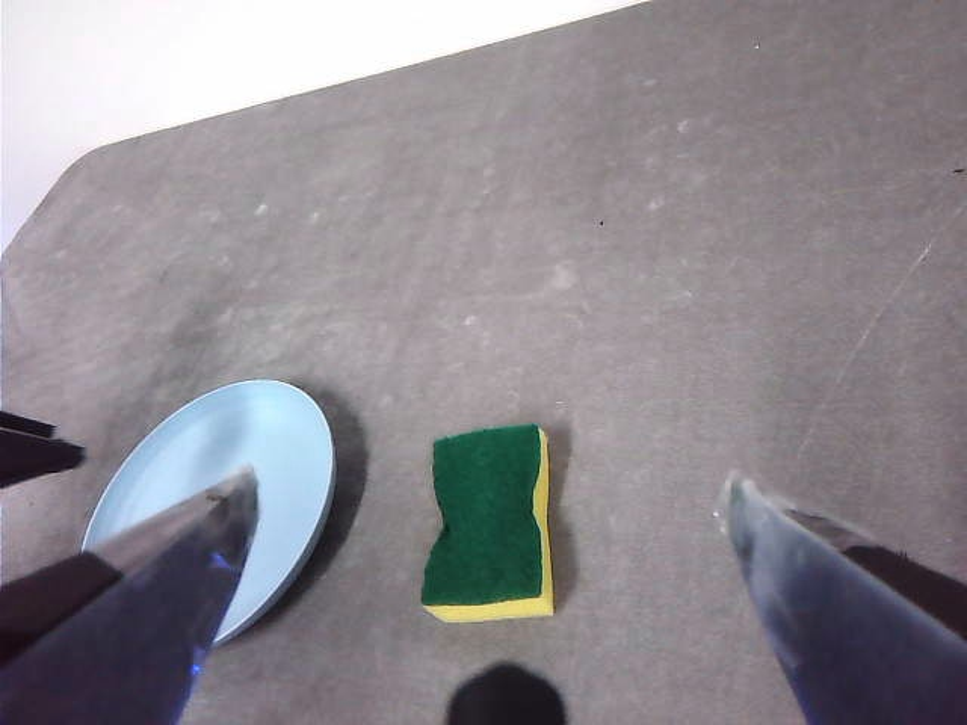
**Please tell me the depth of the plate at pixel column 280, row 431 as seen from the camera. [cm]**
About 49.8 centimetres.

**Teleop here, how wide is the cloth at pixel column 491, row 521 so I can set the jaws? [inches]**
About 2.4 inches.

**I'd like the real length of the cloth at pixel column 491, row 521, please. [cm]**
About 10.4 centimetres.

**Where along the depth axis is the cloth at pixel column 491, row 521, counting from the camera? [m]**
About 0.367 metres.

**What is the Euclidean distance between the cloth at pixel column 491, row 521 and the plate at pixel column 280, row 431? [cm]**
About 20.7 centimetres.

